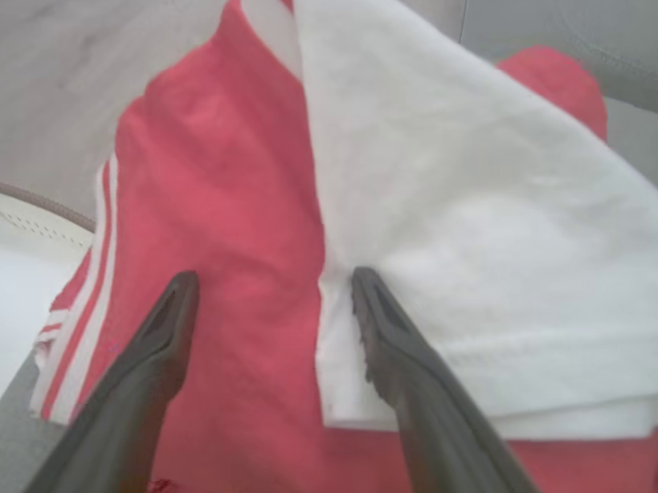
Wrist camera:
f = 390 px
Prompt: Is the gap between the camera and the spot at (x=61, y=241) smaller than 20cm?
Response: no

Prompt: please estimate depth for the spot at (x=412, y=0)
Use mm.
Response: 1093mm

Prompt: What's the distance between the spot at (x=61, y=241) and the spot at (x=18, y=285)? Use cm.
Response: 6.4cm

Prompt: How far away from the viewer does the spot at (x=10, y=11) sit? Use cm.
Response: 75.9cm

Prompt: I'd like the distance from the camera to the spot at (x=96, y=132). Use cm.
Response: 65.0cm

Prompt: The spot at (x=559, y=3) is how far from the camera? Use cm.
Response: 48.0cm

